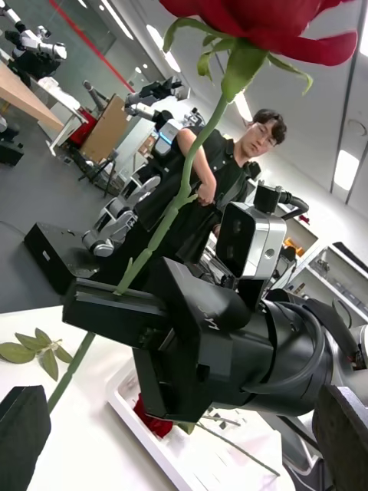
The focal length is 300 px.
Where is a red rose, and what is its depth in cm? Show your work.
Pixel: (160, 428)
Edges: (136, 403), (168, 433)
Span in pixels = sqrt((168 - 136)^2 + (433 - 403)^2) = 44 px
Actual span: about 8.2 cm
Depth = focal length * actual span / span in pixels = 300 * 8.2 / 44 = 55.9 cm
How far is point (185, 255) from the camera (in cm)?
169.4
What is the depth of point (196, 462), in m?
0.62
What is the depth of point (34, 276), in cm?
206.5
